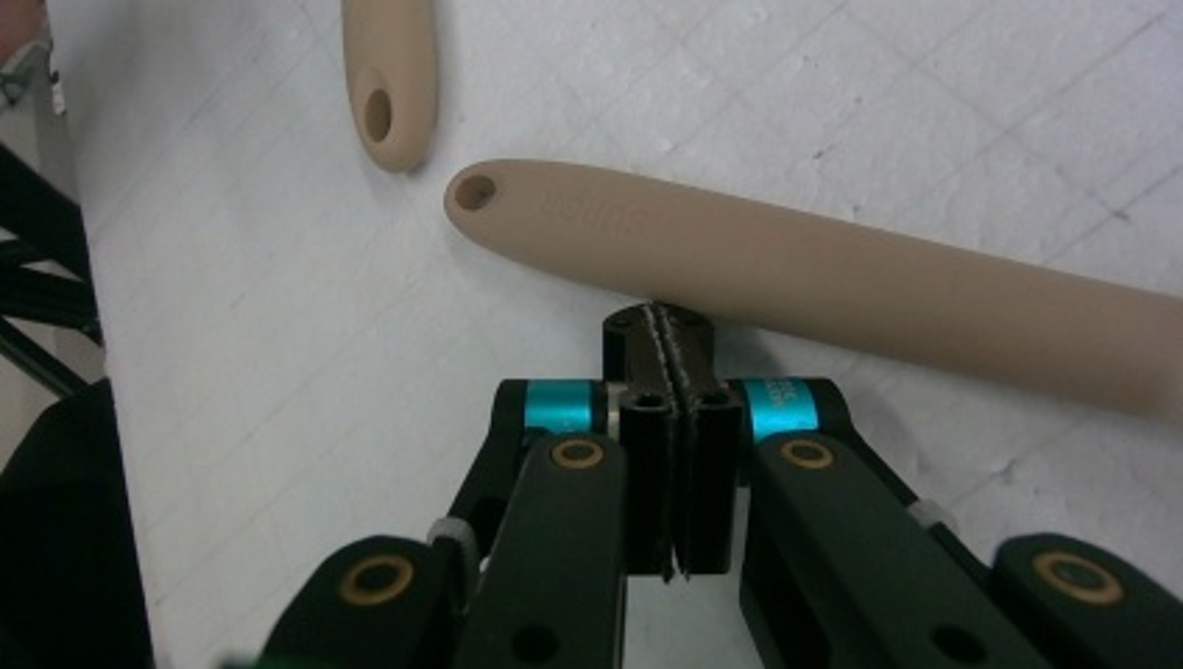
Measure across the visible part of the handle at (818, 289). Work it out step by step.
True size: about 1.9 cm
Edge pixels: (807, 339), (834, 222)
Size in the image = sqrt((834 - 807)^2 + (339 - 222)^2) = 120 px
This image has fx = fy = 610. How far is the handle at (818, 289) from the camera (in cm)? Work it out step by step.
Distance = focal length * true size / size in the image = 610 * 1.9 / 120 = 9.7 cm
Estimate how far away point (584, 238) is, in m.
0.111
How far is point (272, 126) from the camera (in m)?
0.187
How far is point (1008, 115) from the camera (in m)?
0.094
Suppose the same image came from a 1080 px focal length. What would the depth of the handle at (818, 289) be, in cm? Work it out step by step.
Distance = focal length * true size / size in the image = 1080 * 1.9 / 120 = 17.1 cm
